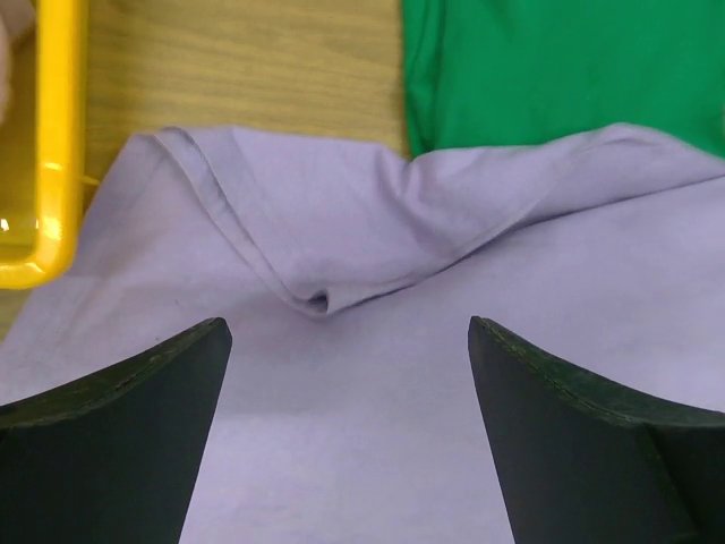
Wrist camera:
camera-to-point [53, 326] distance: 0.241 m
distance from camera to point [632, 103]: 0.282 m
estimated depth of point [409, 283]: 0.288 m
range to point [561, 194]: 0.279 m
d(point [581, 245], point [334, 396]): 0.201 m
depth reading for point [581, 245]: 0.313 m
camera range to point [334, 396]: 0.283 m
